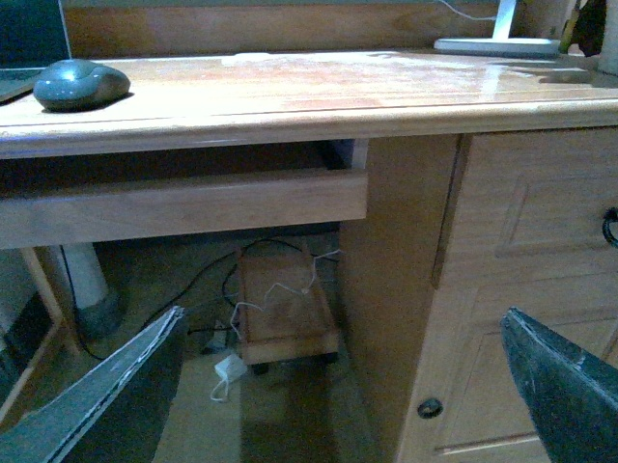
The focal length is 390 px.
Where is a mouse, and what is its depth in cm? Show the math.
Pixel: (81, 83)
Edges: (33, 89), (127, 78)
Apparent span = √((127 - 33)² + (89 - 78)²) = 95 px
Actual span ≈ 7.9 cm
Distance = focal length · actual span / apparent span = 390 · 7.9 / 95 = 32.4 cm
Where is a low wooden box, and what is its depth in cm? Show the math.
Pixel: (285, 308)
Edges: (236, 307), (325, 293)
Apparent span = √((325 - 236)² + (307 - 293)²) = 90 px
Actual span ≈ 24.8 cm
Distance = focal length · actual span / apparent span = 390 · 24.8 / 90 = 107.5 cm
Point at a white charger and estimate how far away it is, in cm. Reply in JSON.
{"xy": [231, 368], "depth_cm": 98.3}
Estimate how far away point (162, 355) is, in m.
0.085
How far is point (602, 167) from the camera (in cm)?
39.4
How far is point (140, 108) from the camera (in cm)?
33.7
